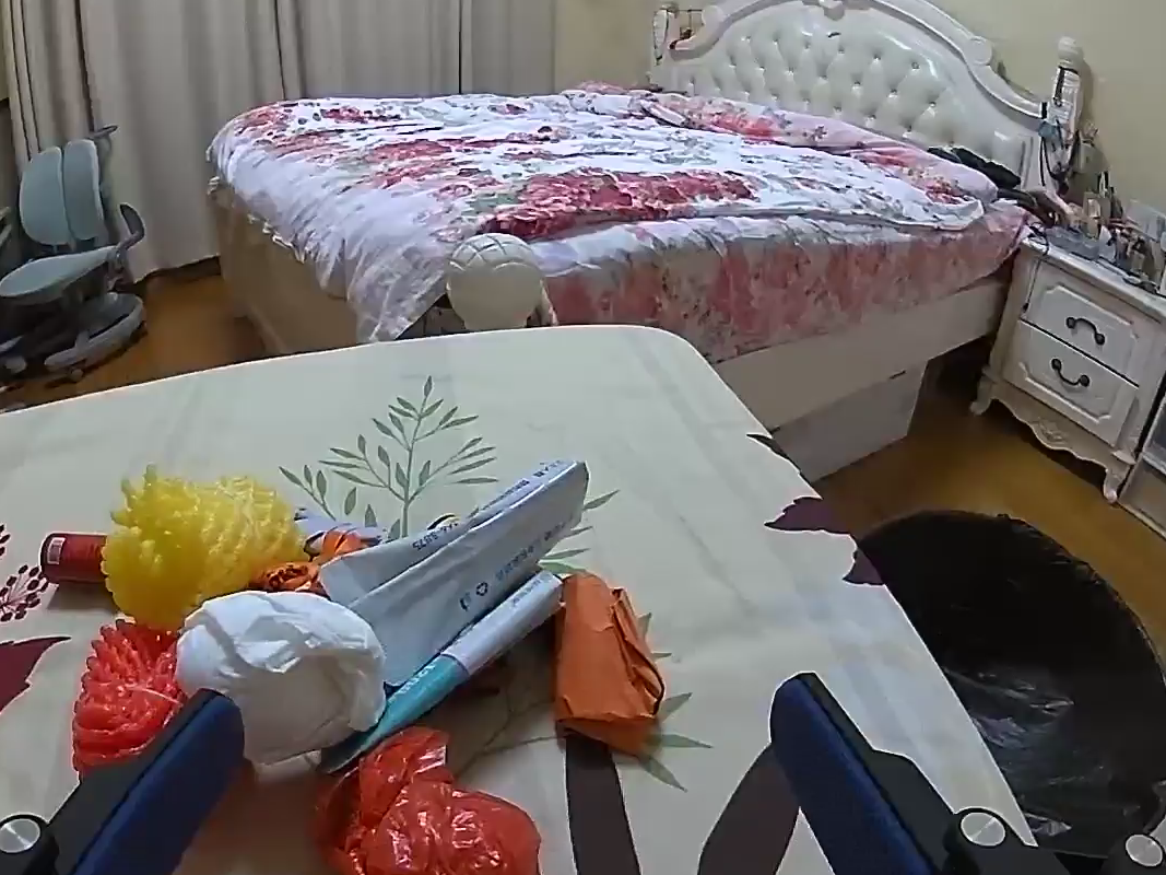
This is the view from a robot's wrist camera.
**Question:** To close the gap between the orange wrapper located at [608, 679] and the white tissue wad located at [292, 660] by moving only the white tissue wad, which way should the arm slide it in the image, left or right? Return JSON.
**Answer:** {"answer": "right"}

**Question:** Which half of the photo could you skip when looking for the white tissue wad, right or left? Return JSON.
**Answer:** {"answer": "right"}

